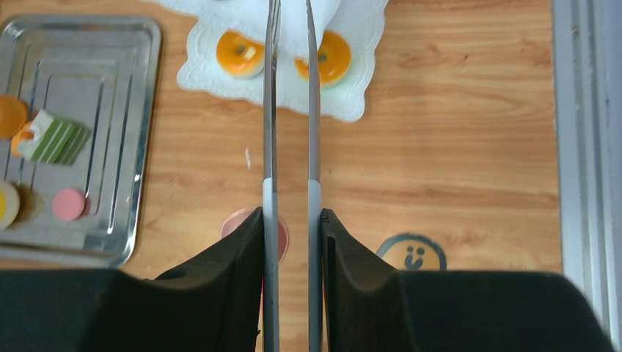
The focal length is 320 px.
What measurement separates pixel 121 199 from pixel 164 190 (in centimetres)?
6.3

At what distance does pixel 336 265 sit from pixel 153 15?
0.50 m

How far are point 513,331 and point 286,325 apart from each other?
397 millimetres

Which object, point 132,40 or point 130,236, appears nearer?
point 130,236

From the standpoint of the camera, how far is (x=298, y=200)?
39.9 cm

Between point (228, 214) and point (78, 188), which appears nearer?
point (228, 214)

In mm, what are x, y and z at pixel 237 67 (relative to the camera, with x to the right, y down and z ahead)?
(-88, -133, 392)

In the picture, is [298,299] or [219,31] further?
[219,31]

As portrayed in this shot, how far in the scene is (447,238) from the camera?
1.230ft

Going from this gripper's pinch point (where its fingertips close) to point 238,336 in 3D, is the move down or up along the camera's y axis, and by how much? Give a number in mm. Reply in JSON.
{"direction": "down", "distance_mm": 24}

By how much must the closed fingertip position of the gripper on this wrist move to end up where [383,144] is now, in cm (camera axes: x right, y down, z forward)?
(10.0, -5.6, 24.5)

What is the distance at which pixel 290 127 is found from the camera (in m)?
0.41

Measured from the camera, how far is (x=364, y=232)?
15.21 inches

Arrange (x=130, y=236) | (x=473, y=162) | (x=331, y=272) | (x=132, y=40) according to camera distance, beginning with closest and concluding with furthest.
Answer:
(x=331, y=272), (x=473, y=162), (x=130, y=236), (x=132, y=40)

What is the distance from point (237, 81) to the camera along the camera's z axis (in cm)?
41.2

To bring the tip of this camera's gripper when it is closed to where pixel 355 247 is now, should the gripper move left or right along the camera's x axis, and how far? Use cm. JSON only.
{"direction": "right", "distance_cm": 2.0}

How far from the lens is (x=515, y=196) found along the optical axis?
0.37m

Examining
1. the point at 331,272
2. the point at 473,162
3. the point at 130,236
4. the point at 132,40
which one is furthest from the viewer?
the point at 132,40

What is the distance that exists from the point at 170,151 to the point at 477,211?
398mm

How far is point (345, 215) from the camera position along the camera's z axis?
1.283ft

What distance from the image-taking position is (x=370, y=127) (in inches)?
15.69

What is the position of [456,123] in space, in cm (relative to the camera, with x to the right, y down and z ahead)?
(18.3, -6.2, 38.7)

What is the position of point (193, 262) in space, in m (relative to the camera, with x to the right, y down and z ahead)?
(-0.031, 0.024, 0.085)

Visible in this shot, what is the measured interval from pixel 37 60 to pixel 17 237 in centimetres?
25.8

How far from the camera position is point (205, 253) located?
92 mm

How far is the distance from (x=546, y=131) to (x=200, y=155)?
43.2cm

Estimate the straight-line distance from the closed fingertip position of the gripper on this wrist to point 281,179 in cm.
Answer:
25.7
